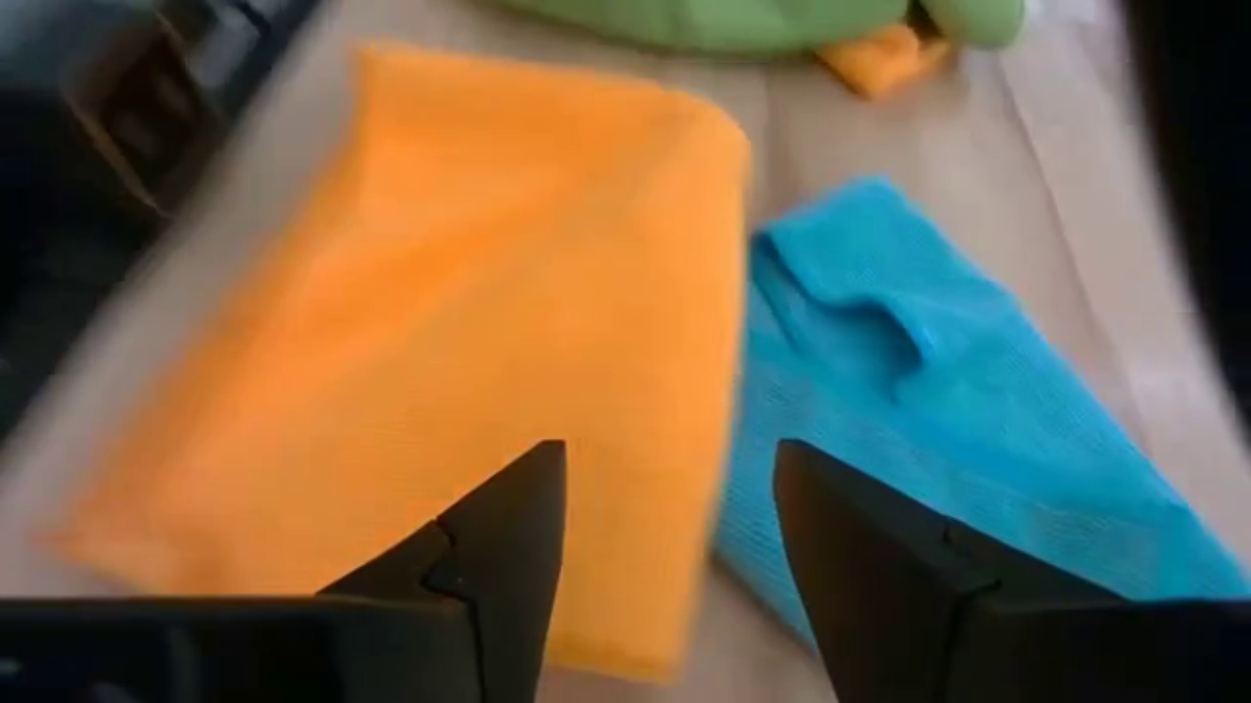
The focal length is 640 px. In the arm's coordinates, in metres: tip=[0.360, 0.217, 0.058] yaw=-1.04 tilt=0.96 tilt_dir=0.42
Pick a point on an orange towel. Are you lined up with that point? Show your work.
Orange towel: at (483, 309)
Spot straight below the gripper: (635, 548)
Gap right in the image: about -0.043 m
Gap up in the image: about 0.065 m
Image right, in the arm's axes = (cos(yaw), sin(yaw)) = (cos(-1.04), sin(-1.04)) = (0.506, -0.862)
Image up, in the arm's axes = (-sin(yaw), cos(yaw)) = (0.862, 0.506)
Move = gap right * image right + gap up * image up = -0.043 * (0.506, -0.862) + 0.065 * (0.862, 0.506) = (0.034, 0.070) m
New position = tip + move = (0.360, 0.217) + (0.034, 0.070) = (0.394, 0.287) m
Distance to move = sqrt(0.034^2 + 0.070^2) = 0.078 m
Lined up (within 0.02 m)? 0.078 >= 0.02, so no
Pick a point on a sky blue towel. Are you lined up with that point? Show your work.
Sky blue towel: at (905, 372)
Spot straight below the gripper: (635, 548)
Gap right in the image: about 0.085 m
Gap up in the image: about 0.058 m
Image right, in the arm's axes = (cos(yaw), sin(yaw)) = (cos(-1.04), sin(-1.04)) = (0.506, -0.862)
Image up, in the arm's axes = (-sin(yaw), cos(yaw)) = (0.862, 0.506)
Move = gap right * image right + gap up * image up = 0.085 * (0.506, -0.862) + 0.058 * (0.862, 0.506) = (0.093, -0.044) m
New position = tip + move = (0.360, 0.217) + (0.093, -0.044) = (0.453, 0.173) m
Distance to move = sqrt(0.093^2 + (-0.044)^2) = 0.103 m
Lined up (within 0.02 m)? 0.103 >= 0.02, so no
